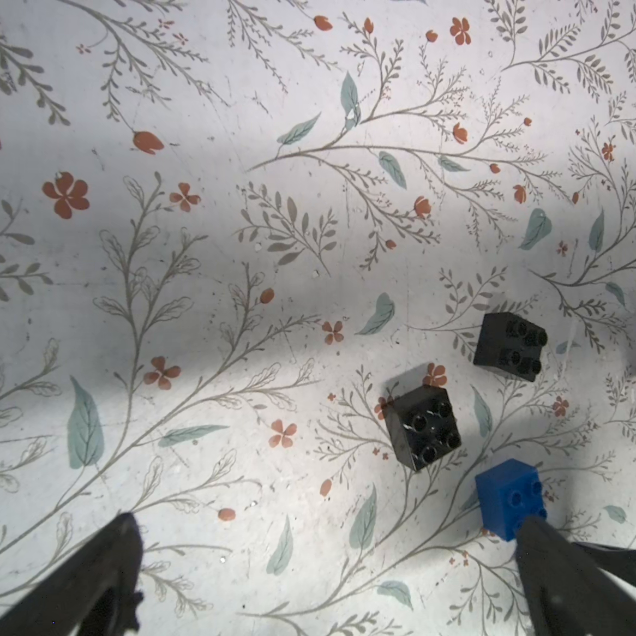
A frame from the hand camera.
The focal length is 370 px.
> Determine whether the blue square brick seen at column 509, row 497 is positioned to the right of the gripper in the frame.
Yes
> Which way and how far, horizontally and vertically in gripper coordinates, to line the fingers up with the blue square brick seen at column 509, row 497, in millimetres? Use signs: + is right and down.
(96, 85)
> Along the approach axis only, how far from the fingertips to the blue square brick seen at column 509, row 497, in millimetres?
81
